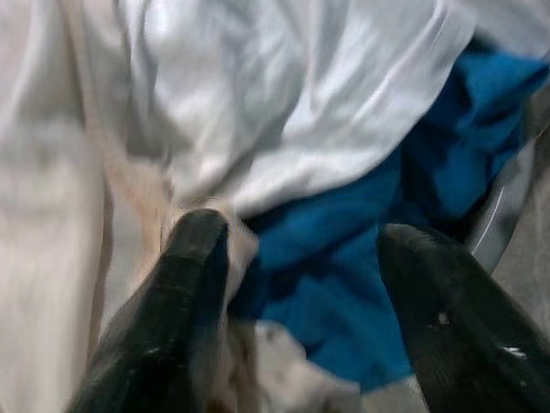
| the spot at pixel 106,340 compared to the spot at pixel 35,92, nearer | spot at pixel 106,340 |
| the spot at pixel 347,106 to the spot at pixel 203,265 depth separation (cm) | 6.0 |
| direct distance the spot at pixel 324,47–the spot at pixel 35,92 (cm) | 9.4 |
| lens-to-spot at pixel 407,106 distance (cm) | 13.2 |
| depth reading for the spot at pixel 357,92 (cm) | 13.1 |
